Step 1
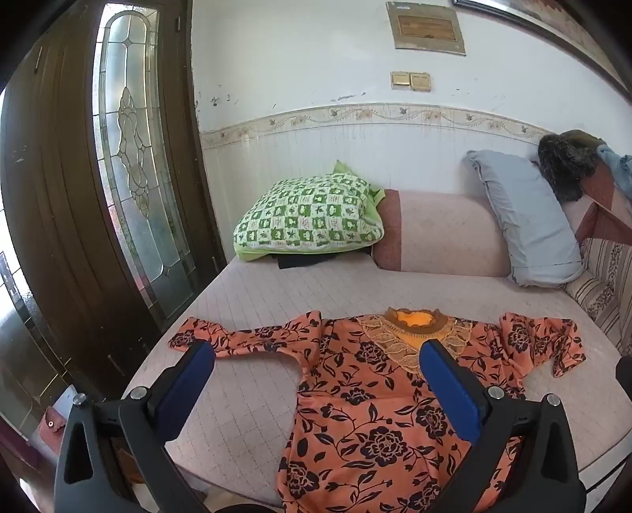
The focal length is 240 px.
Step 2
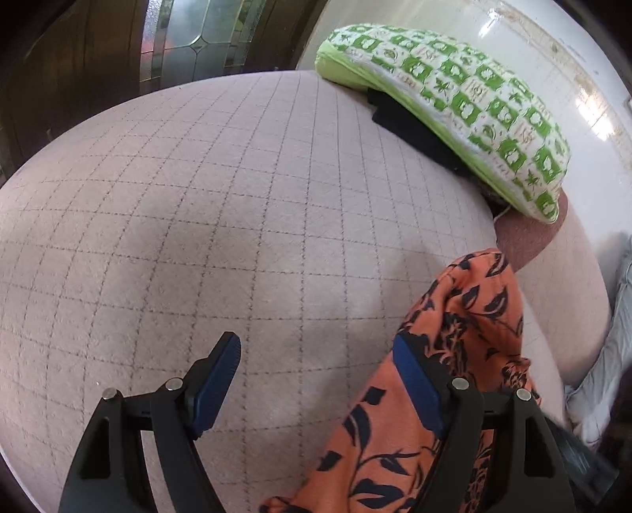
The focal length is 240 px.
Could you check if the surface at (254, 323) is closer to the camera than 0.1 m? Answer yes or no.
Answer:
no
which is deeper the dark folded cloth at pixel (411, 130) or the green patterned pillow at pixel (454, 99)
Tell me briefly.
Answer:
The dark folded cloth.
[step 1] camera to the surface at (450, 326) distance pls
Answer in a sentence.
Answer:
It's roughly 0.489 m from the lens.
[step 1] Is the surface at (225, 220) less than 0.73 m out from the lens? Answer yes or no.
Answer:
no
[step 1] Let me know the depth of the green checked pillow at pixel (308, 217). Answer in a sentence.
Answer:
The green checked pillow at pixel (308, 217) sits about 0.690 m away.
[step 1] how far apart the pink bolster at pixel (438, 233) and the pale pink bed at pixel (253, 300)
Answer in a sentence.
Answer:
The distance is about 0.632 m.
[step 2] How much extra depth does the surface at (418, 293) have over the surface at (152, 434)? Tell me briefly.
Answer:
by 0.131 m
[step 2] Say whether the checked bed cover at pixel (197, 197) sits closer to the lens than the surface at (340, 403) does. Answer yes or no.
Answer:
no
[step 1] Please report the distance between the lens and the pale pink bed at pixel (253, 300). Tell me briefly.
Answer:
0.668 m from the camera.
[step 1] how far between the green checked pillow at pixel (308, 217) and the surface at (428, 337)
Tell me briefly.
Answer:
Estimated: 0.454 m.
